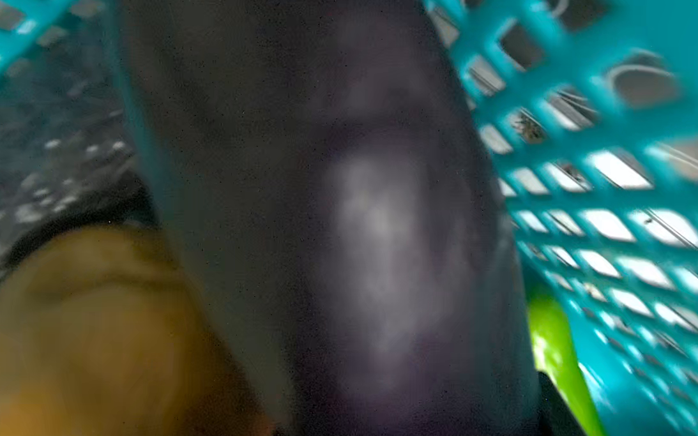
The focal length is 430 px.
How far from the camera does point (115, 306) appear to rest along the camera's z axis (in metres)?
0.100

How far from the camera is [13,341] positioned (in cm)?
10.1

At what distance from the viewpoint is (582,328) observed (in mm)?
124

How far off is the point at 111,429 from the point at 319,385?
2.15 inches

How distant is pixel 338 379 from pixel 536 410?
0.040m

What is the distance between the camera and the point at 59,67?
10.2cm

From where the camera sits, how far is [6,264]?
11.8cm

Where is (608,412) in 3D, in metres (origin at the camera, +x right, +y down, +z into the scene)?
(0.083, 0.058, 0.133)

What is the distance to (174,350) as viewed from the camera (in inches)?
3.88

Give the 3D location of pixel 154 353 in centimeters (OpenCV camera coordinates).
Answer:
(-3.7, 2.4, 9.8)

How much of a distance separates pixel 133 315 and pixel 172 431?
0.073 feet

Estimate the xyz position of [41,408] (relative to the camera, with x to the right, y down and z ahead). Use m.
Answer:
(-0.053, 0.031, 0.095)

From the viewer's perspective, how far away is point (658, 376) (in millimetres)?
111

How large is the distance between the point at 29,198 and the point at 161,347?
0.045 m

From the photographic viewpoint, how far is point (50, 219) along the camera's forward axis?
0.112 meters

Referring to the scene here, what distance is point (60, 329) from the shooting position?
0.099m
